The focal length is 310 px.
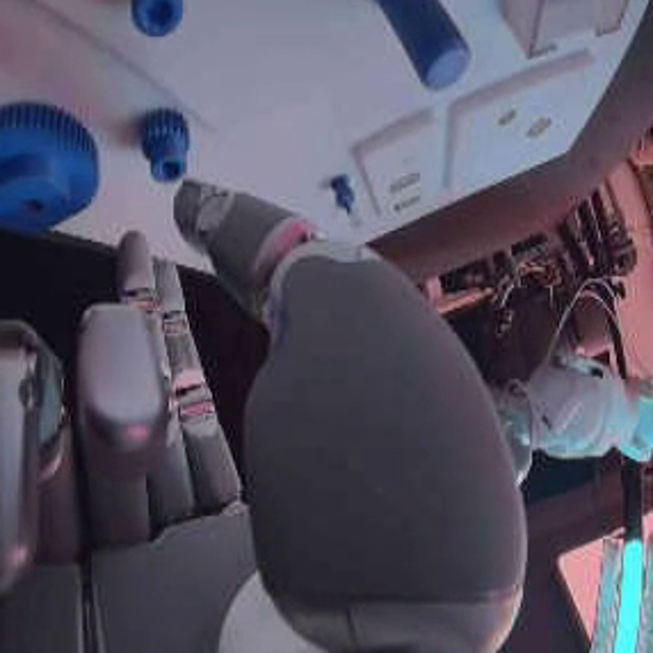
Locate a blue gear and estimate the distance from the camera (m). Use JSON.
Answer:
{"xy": [35, 163], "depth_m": 0.074}

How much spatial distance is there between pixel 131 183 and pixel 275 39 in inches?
3.74

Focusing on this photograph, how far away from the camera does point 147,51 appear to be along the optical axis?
68 millimetres

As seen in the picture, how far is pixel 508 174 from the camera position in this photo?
0.915 feet

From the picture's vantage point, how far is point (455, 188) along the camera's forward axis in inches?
10.75

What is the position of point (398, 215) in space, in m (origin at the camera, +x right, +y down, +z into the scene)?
(0.070, -0.083, 0.287)

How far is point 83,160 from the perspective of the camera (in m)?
0.091

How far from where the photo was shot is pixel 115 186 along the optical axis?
126 millimetres

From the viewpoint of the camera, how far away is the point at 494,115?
0.577ft

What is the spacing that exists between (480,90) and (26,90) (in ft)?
0.743

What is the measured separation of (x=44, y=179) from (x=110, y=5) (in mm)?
63

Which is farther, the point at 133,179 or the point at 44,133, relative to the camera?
the point at 133,179

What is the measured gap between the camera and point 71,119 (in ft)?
0.265

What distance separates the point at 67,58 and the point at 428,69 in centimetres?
11.2

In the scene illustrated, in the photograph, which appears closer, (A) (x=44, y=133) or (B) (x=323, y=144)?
(A) (x=44, y=133)

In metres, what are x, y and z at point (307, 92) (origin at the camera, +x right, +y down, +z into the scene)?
(-0.005, -0.082, 0.122)

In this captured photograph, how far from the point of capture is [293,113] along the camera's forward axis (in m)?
0.132

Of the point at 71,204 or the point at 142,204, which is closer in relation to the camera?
the point at 71,204
